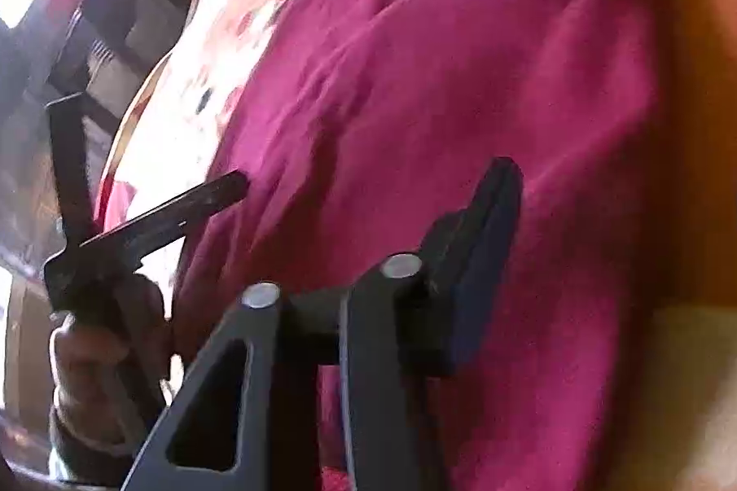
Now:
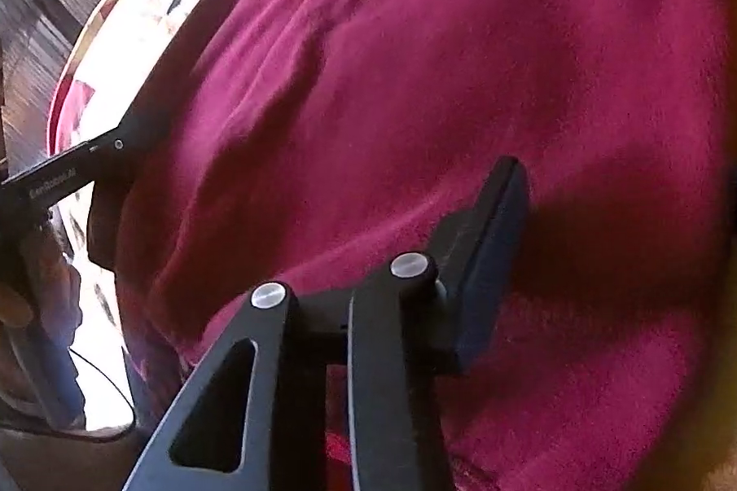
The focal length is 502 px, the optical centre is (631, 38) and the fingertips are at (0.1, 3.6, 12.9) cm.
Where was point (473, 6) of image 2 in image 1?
[452, 105]
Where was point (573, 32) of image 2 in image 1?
[535, 124]
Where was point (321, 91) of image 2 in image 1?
[336, 190]
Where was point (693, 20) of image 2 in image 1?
[633, 108]
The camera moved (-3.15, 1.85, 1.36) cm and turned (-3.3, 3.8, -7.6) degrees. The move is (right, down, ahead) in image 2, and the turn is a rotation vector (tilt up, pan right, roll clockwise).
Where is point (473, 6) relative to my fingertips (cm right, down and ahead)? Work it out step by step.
Match in image 1: (452, 105)
Lens distortion: too large to triangulate
Estimated depth ≈ 18.2 cm
Right of the camera ≈ -5.9 cm
Down from the camera ≈ -1.2 cm
Offset = (right, down, depth) − fingertips = (-5.9, -1.2, 18.2) − (0.1, 3.6, 12.9) = (-6.0, -4.8, 5.3) cm
Would closing now pinch that exact spot? no
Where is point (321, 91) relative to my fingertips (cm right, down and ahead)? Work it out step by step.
Match in image 1: (336, 190)
Lens distortion: too large to triangulate
Estimated depth ≈ 17.5 cm
Right of the camera ≈ -12.6 cm
Down from the camera ≈ 2.1 cm
Offset = (right, down, depth) − fingertips = (-12.6, 2.1, 17.5) − (0.1, 3.6, 12.9) = (-12.7, -1.5, 4.6) cm
Would closing now pinch that exact spot? no
